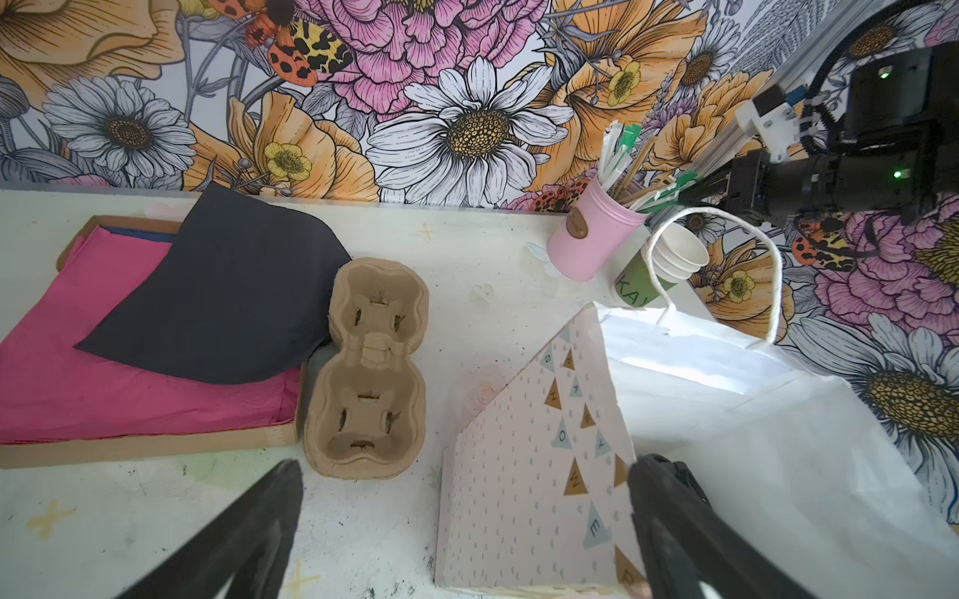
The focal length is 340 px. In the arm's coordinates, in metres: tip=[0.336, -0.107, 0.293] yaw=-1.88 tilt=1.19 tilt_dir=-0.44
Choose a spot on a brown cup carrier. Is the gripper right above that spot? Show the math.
Brown cup carrier: at (370, 374)
Going straight down, the gripper lands at: (363, 561)
Error right in the picture ≈ -0.025 m, after correcting for the viewing angle (in raw pixels, the point is right of the landing spot)
Error up in the picture ≈ 0.138 m
Picture right, in the arm's axes = (cos(yaw), sin(yaw)) = (cos(-1.88), sin(-1.88)) = (-0.304, -0.953)
Picture up, in the arm's axes = (-sin(yaw), cos(yaw)) = (0.953, -0.304)
Move = error right × picture right + error up × picture up = -0.025 × (-0.304, -0.953) + 0.138 × (0.953, -0.304) = (0.139, -0.018) m
Goal = tip + move = (0.336, -0.107) + (0.139, -0.018) = (0.475, -0.125) m
Distance to move = √(0.139² + (-0.018)²) = 0.140 m
Lined up (within 0.02 m)? 0.140 ≥ 0.02, so no
